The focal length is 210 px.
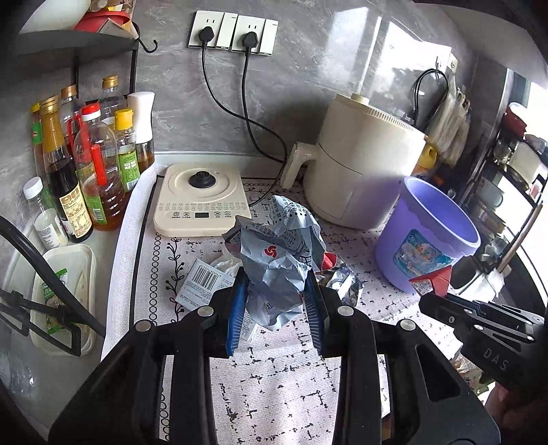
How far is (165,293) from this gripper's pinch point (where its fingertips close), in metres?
0.202

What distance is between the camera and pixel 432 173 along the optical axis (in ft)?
2.238

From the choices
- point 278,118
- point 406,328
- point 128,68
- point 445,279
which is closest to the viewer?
point 406,328

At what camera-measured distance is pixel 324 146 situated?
1.312ft

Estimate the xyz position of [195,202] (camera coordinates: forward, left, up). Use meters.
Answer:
(0.366, 0.143, 0.032)

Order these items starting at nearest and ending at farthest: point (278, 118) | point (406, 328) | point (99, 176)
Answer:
point (406, 328)
point (99, 176)
point (278, 118)

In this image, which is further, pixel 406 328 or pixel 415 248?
pixel 415 248

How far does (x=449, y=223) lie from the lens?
0.340 meters

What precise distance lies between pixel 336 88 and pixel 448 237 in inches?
16.81

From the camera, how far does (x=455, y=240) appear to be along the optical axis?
219 millimetres

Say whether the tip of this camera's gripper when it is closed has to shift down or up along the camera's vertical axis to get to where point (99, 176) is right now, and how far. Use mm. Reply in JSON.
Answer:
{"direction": "up", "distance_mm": 101}

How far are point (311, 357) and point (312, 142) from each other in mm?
496

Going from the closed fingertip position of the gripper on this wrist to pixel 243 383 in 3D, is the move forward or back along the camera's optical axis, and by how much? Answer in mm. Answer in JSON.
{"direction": "forward", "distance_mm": 55}

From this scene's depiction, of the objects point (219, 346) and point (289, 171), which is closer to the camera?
point (219, 346)

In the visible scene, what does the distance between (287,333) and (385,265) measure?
0.221m

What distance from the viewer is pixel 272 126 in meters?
0.479

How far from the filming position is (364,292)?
325mm

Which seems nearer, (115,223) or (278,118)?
(115,223)

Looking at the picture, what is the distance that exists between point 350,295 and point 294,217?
233mm

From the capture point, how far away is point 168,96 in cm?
35.7

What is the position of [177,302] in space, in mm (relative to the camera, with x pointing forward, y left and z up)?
(246, 129, -111)

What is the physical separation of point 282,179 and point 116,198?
0.343m

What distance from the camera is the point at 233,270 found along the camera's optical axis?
0.268 meters

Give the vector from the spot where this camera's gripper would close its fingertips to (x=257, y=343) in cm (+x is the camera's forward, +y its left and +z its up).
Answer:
(10.0, 2.1, -11.9)

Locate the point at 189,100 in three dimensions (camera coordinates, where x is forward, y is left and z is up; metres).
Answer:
(0.380, 0.183, 0.258)

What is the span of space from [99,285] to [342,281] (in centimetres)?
36.7

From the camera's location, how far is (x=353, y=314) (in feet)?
0.241
